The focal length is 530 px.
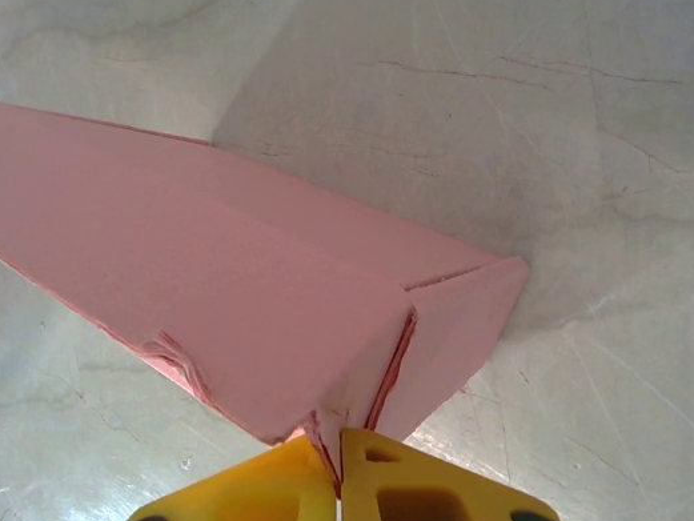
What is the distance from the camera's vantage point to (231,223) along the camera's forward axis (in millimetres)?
117

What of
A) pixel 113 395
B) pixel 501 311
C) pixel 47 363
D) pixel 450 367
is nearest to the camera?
pixel 450 367

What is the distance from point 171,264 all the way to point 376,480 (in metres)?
0.060

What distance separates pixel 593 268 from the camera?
0.172 m

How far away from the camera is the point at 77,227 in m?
0.115

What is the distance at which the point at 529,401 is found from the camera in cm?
18.6

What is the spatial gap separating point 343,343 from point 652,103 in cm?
13.2

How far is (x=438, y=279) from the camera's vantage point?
0.389 ft

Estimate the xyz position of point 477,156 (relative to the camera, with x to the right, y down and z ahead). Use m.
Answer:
(0.046, -0.037, 0.187)

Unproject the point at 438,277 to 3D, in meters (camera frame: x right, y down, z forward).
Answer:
(0.021, 0.004, 0.120)

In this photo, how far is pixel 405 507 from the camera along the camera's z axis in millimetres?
72

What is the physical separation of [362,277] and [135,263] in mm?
47

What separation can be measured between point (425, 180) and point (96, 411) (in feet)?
0.790

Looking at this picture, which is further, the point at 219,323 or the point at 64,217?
the point at 64,217

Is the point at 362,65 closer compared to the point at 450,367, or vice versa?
the point at 450,367

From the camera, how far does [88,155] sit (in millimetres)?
141

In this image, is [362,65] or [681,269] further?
[362,65]

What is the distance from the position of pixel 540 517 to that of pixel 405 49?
17.2 centimetres

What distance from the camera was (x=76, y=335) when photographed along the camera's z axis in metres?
0.308

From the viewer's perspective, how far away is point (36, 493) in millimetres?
345

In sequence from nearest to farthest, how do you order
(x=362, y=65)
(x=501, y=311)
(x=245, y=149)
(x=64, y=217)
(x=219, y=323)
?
(x=219, y=323) < (x=64, y=217) < (x=501, y=311) < (x=362, y=65) < (x=245, y=149)

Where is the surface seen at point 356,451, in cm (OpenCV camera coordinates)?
(0.1, 3.0, 8.1)

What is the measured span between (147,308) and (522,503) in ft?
0.228
